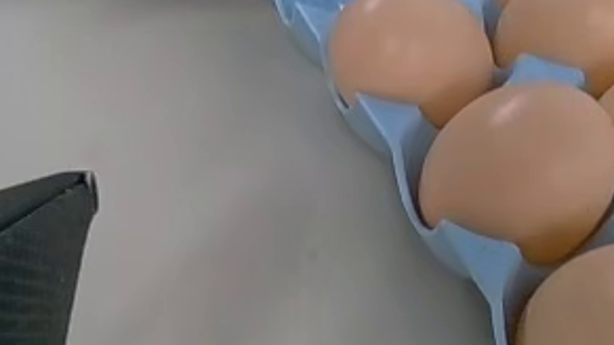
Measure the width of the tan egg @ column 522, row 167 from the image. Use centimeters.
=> Edge to edge, the tan egg @ column 522, row 167 spans 4.3 cm.
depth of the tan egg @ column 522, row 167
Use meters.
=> The tan egg @ column 522, row 167 has a depth from the camera of 0.187 m.
